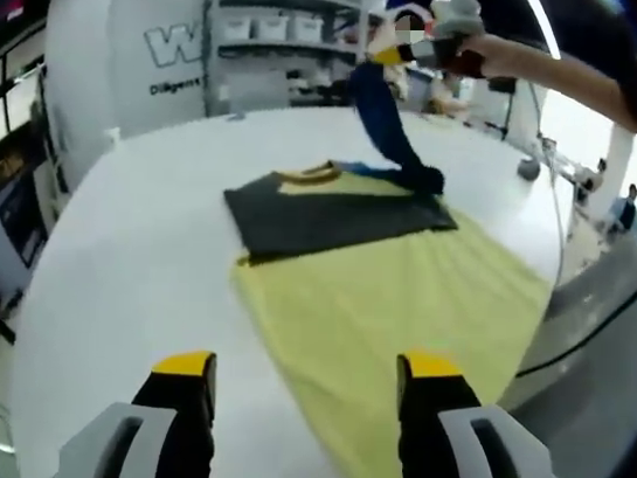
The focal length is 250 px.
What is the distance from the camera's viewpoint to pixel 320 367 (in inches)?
6.88

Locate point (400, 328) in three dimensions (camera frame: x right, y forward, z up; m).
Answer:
(0.075, 0.206, -0.081)

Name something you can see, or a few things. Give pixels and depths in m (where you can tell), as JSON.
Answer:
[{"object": "yellow template", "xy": [393, 318], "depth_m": 0.215}, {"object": "dark garment", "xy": [334, 215], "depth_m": 0.331}, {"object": "blue sleeve", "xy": [387, 125]}, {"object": "white table", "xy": [124, 271], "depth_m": 0.229}]

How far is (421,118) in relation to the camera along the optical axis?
130.7 centimetres

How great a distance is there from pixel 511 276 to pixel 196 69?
9.384 feet

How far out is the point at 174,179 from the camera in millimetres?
421

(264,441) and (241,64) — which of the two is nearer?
(264,441)

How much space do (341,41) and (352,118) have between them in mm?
2034

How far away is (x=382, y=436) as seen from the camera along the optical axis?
131mm

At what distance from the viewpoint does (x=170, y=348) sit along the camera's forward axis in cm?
17.0

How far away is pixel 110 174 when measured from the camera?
45.3cm

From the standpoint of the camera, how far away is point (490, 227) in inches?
14.52

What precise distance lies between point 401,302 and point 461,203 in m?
0.303

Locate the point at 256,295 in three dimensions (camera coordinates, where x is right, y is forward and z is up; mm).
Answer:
(-58, 224, -53)

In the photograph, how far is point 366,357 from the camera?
7.23 inches

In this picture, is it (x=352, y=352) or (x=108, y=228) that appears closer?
(x=352, y=352)

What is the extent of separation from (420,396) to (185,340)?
19.0 centimetres

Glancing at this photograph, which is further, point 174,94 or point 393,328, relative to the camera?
point 174,94
